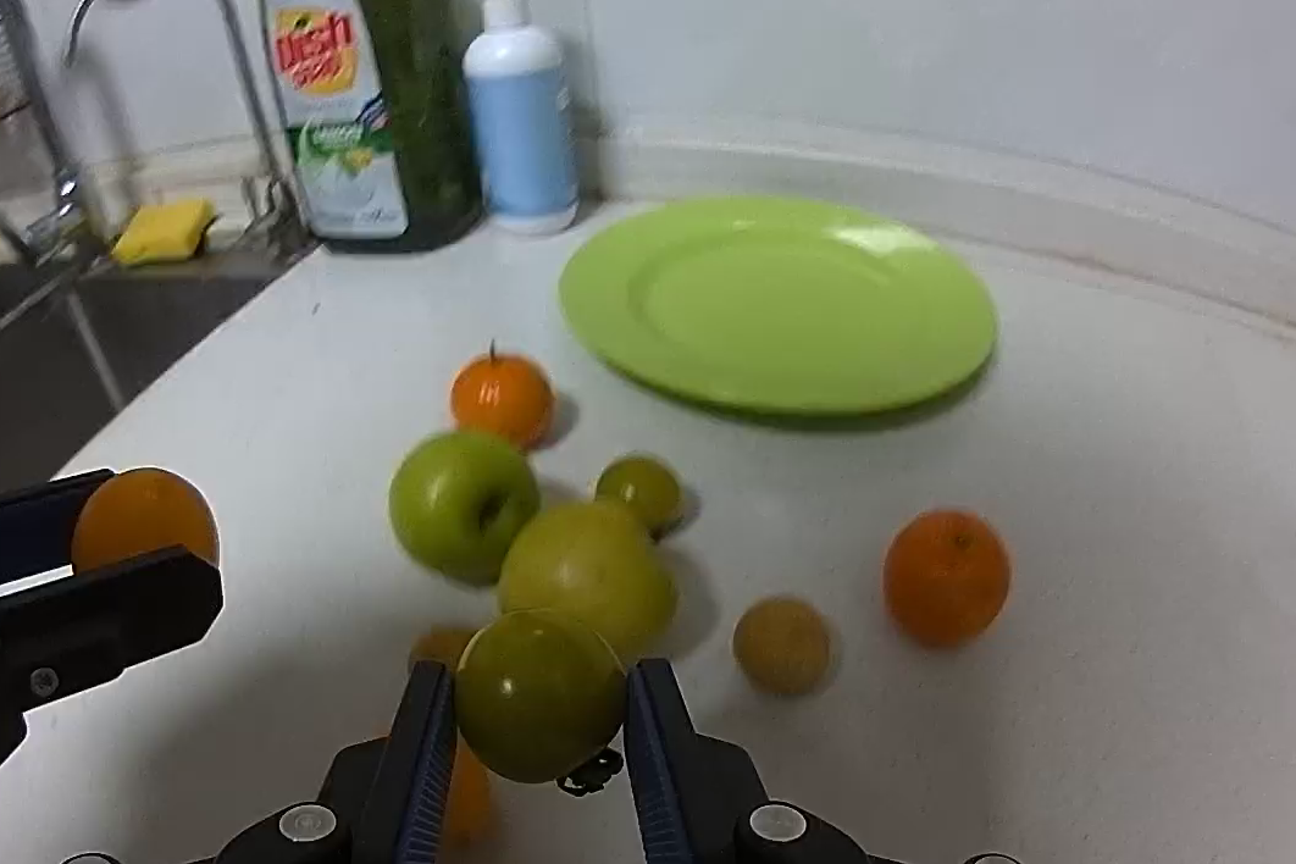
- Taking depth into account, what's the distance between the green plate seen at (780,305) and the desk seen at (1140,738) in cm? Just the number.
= 26.7
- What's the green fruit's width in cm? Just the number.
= 2.7
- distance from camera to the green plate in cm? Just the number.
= 36.5
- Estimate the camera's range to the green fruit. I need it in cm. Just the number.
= 11.1
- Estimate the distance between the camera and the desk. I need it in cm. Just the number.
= 16.9
